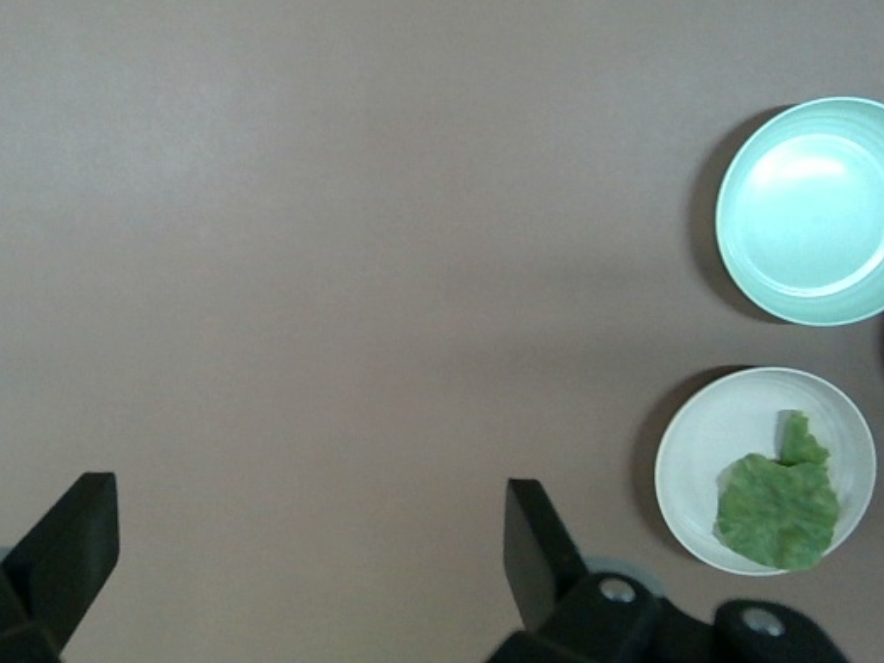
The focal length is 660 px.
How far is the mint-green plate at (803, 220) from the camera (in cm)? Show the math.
True size ~ 19.3 cm
Edge pixels: (804, 102), (804, 323)
Size in the image = 323 - 102 = 221 px
Depth = focal length * true size / size in the image = 660 * 19.3 / 221 = 57.6 cm
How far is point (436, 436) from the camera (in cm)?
61.6
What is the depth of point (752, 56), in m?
0.572
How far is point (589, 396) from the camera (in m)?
0.611
